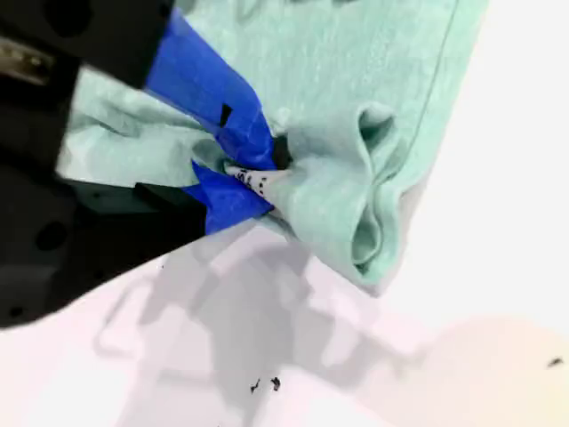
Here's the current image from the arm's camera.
depth check: the point at (443, 381) beyond the point at (150, 392)?
A) Yes B) No
B
How far away from the viewer does the point at (139, 354) sit?
A) 2.7 in B) 5.5 in C) 0.6 in D) 1.3 in
B
Distance from the point at (165, 402) to the point at (139, 354)?
A) 0.8 in B) 1.4 in
A
